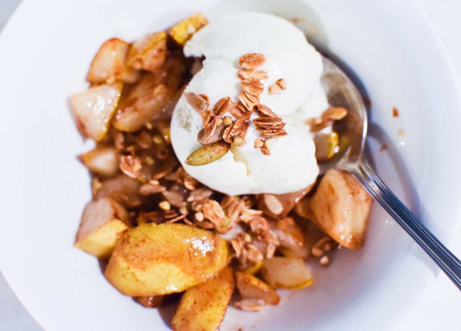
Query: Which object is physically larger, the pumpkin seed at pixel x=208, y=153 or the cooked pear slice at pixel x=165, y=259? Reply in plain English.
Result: bigger is the cooked pear slice
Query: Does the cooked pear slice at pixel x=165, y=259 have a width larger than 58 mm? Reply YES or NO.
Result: NO.
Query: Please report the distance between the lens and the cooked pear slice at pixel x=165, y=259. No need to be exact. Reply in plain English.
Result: 228 mm from the camera.
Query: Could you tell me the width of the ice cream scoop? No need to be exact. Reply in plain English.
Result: 52 mm, roughly.
